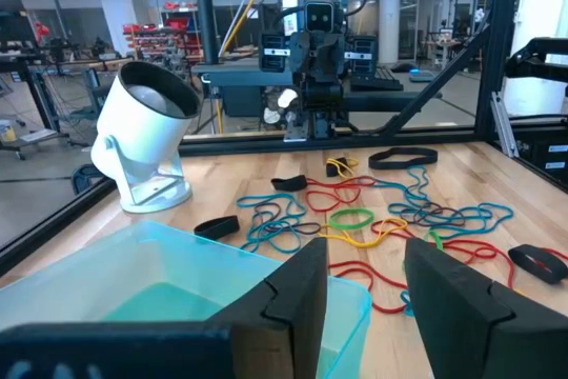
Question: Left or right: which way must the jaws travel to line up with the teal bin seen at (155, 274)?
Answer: Left.

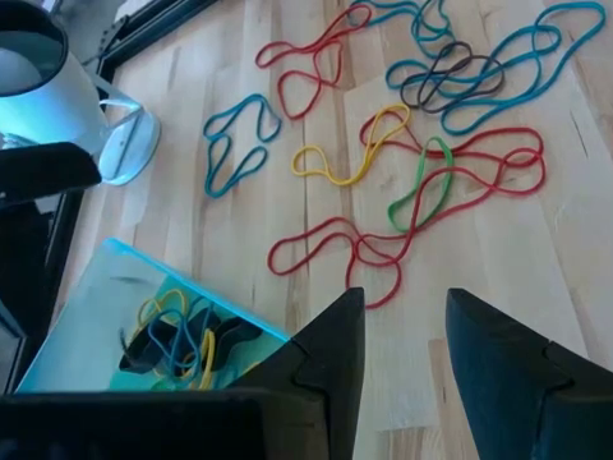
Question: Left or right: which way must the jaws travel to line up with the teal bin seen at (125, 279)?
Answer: Left.

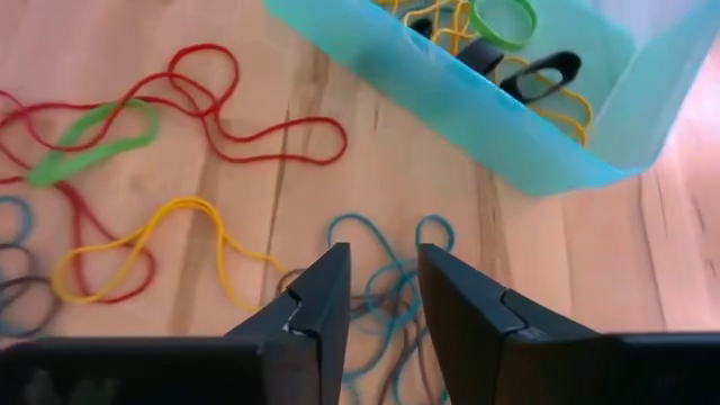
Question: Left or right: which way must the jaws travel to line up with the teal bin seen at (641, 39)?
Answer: Right.

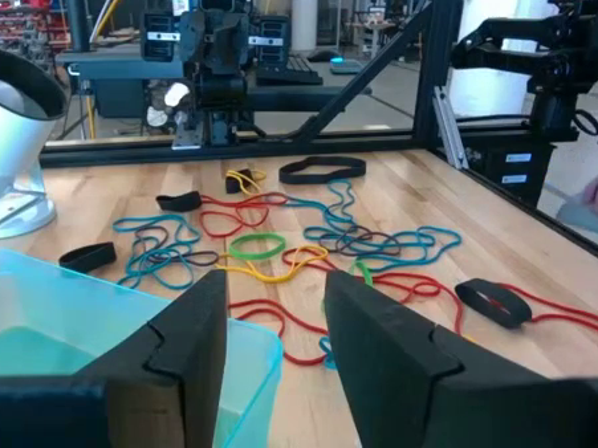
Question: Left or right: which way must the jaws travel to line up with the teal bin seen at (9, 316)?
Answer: Left.

